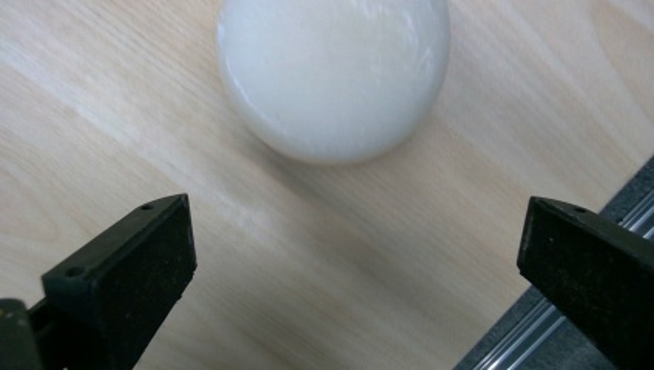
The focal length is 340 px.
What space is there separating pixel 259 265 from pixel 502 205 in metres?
0.103

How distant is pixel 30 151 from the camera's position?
12.8 cm

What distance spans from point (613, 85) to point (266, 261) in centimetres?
15.3

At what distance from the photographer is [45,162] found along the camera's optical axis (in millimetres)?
129

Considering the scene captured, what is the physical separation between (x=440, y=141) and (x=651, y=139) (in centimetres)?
8.4

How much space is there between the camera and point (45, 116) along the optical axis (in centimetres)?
12.6

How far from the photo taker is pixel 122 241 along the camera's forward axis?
64 mm

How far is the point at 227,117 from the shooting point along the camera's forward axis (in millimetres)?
127

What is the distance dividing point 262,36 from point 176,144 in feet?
0.198

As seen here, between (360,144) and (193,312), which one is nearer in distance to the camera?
(360,144)

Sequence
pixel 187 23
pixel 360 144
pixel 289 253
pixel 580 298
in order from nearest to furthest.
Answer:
pixel 580 298 < pixel 360 144 < pixel 187 23 < pixel 289 253

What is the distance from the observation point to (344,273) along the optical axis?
14.3cm

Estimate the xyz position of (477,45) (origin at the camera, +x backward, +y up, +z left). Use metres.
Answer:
(-0.123, 0.052, -0.056)

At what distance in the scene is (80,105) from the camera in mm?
125

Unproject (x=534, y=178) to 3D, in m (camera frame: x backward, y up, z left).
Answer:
(-0.135, 0.003, -0.084)

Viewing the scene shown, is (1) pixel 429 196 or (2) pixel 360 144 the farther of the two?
(1) pixel 429 196

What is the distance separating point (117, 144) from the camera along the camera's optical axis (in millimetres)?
129

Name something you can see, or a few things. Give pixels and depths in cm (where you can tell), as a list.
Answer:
- table (116, 116): 12.6 cm
- grey metal rail (526, 341)
